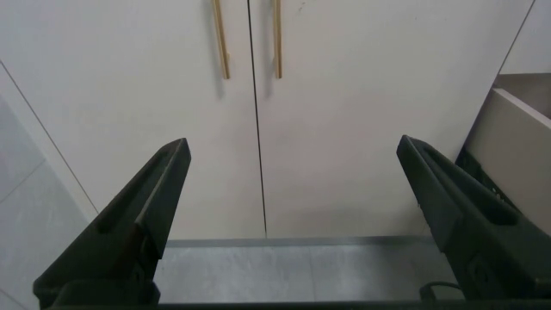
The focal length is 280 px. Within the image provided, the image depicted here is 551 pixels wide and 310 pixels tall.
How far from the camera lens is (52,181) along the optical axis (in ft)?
1.908

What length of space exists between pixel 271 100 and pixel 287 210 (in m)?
0.288

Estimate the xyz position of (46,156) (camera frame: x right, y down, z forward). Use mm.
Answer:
(-451, -5, 558)

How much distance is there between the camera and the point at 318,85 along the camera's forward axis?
46.2cm

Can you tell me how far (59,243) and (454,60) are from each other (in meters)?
0.840

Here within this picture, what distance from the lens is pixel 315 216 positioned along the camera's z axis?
0.672m

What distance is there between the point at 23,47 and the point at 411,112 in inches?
25.07

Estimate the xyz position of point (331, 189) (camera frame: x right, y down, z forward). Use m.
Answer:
(0.130, 0.067, 0.613)

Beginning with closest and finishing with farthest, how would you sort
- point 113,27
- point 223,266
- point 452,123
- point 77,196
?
point 113,27 < point 452,123 < point 77,196 < point 223,266

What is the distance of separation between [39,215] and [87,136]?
19.7 centimetres

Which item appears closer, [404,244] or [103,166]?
[103,166]

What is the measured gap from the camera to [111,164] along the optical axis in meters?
0.569

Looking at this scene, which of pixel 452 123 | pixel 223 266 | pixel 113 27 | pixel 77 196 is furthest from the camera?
pixel 223 266

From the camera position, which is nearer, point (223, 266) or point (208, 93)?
point (208, 93)

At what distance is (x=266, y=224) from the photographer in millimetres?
692

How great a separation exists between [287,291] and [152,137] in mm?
505

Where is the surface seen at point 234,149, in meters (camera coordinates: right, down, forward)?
(-0.072, -0.018, 0.543)

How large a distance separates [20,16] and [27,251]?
416 millimetres

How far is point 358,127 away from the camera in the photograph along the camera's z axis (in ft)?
1.686

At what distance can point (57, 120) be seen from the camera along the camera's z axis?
19.80 inches

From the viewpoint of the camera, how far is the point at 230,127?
512 mm

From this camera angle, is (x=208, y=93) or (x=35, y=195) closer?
(x=208, y=93)

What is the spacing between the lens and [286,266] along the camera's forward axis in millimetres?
767
